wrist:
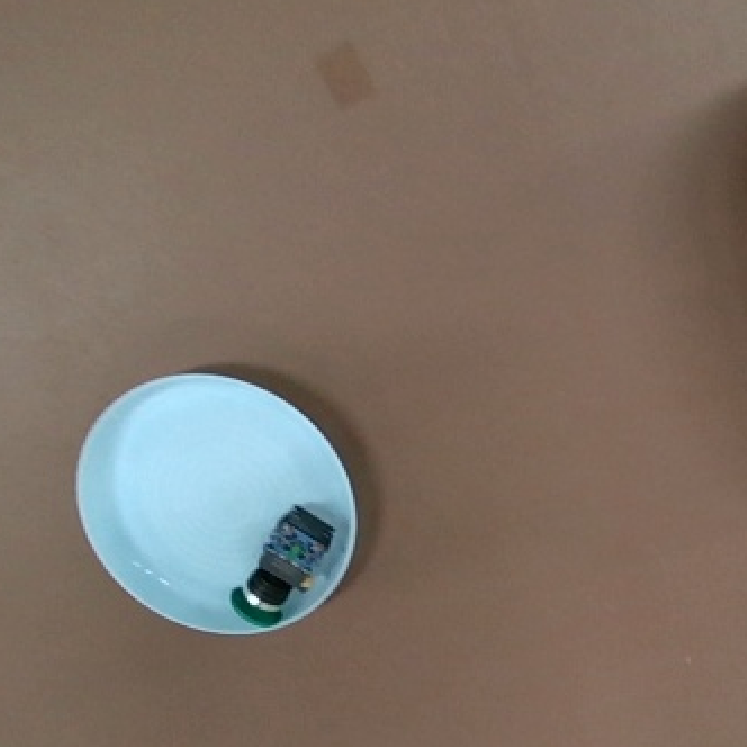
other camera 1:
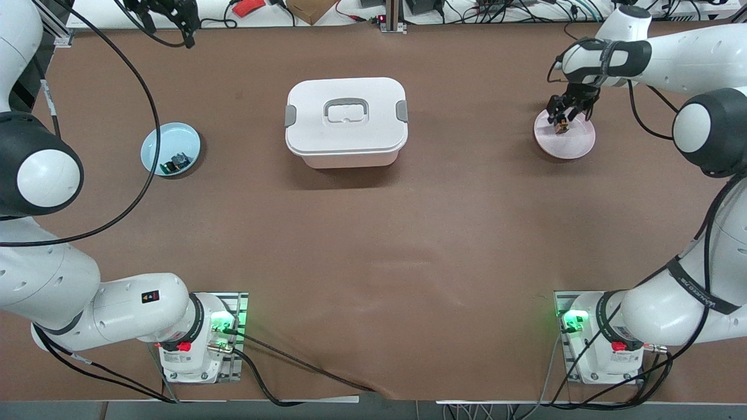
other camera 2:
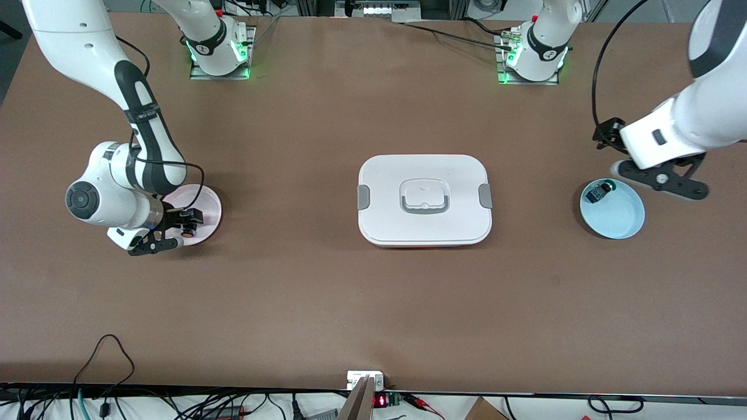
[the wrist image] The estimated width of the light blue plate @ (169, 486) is 18.6 cm.
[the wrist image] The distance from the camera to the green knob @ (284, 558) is 57.0 cm.
